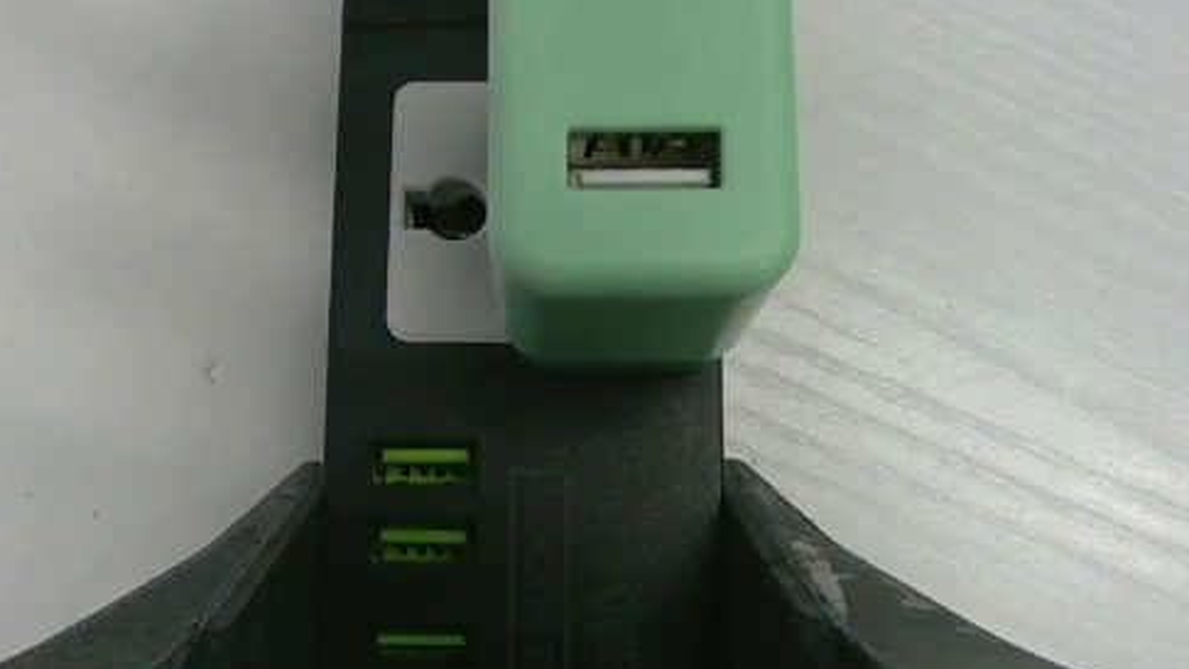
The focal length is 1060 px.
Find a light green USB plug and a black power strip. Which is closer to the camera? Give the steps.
Light green USB plug: at (643, 121), depth ≈ 8.6 cm
Black power strip: at (520, 631), depth ≈ 12.4 cm
Comparison: 8.6 < 12.4
Closer: light green USB plug
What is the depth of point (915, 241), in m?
0.161
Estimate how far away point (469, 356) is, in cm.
12.9
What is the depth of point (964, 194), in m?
0.162
